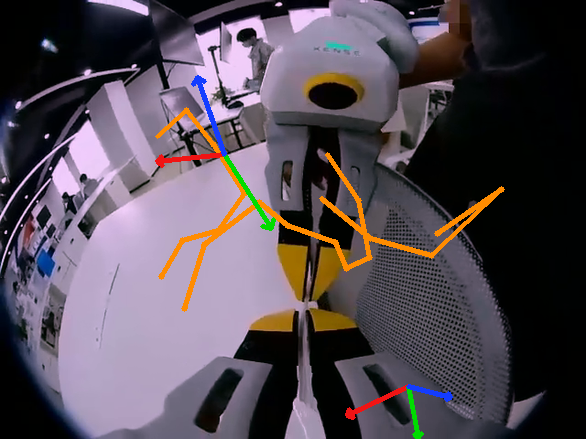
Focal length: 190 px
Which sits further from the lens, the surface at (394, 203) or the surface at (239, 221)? Looks like the surface at (239, 221).
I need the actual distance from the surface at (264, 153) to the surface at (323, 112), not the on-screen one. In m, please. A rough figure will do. Best guess: 0.61m.
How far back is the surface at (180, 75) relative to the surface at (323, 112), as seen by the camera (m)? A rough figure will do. The surface at (180, 75) is 2.57m farther back.
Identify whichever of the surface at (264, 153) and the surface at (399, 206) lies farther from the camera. The surface at (264, 153) is the farther one.
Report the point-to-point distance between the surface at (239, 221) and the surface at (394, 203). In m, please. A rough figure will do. Somewhere around 0.33m.
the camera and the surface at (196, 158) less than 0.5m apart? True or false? false
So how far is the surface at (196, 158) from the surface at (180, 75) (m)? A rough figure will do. Around 3.81m.
